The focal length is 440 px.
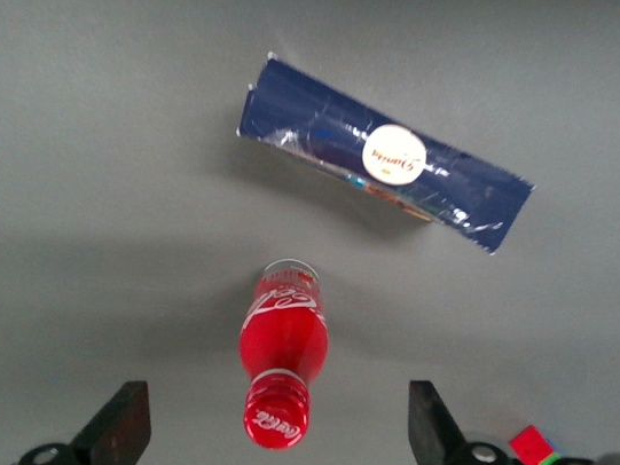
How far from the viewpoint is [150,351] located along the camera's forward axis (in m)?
0.366

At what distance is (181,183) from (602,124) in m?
0.331

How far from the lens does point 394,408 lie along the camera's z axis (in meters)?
0.381

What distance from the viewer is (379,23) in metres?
0.328

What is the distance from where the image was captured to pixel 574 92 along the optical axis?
1.119 feet

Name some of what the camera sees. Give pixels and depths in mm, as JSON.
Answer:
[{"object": "blue box", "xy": [385, 154], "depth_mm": 223}, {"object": "cube", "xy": [534, 443], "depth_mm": 373}, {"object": "bottle", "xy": [283, 353], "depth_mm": 222}]

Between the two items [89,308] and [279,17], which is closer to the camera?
[279,17]

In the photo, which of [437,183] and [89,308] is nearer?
[437,183]

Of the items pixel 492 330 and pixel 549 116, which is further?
pixel 492 330

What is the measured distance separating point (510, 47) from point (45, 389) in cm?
46.8

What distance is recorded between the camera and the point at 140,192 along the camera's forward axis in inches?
13.52

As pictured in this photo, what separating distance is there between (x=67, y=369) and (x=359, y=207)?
28.0cm

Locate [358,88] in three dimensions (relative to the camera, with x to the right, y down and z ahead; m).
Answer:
(0.036, -0.109, 0.335)

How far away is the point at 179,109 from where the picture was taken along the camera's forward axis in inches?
13.14

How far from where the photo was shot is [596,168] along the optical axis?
13.85 inches

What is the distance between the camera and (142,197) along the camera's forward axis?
1.129 feet

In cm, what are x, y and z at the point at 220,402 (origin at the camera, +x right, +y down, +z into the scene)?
(-7.7, 14.6, 37.5)

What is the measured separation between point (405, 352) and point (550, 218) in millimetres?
161
